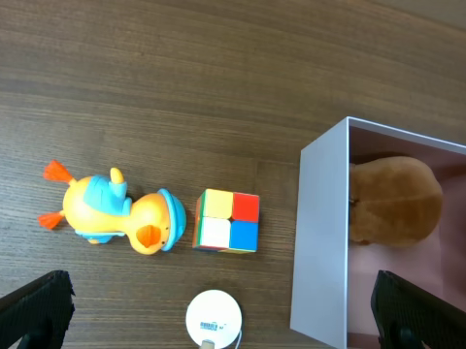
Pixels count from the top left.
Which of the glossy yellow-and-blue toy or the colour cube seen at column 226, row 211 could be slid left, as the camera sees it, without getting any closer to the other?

the glossy yellow-and-blue toy

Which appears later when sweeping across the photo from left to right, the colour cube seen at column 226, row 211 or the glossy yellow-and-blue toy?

the colour cube

